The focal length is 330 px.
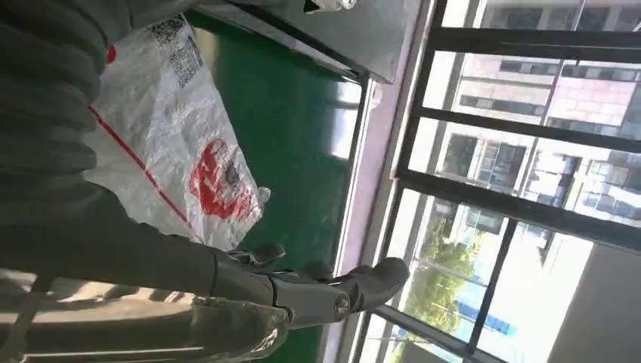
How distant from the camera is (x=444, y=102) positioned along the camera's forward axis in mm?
2509

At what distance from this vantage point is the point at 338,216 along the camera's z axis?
0.760 metres

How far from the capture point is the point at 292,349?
0.737 m

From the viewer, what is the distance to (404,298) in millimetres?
2820

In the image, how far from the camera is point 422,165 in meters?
2.623

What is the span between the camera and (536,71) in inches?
86.47

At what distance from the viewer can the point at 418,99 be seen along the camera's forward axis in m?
2.583
